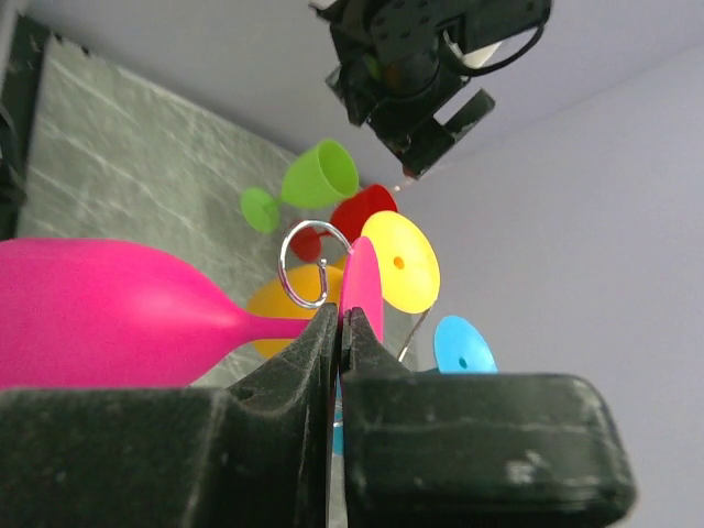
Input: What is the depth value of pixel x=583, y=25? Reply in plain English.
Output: Approximately 24.5 in.
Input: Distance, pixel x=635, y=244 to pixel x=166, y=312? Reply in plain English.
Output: Estimated: 29.0 in.
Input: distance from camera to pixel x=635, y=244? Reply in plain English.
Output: Looks like 27.2 in.
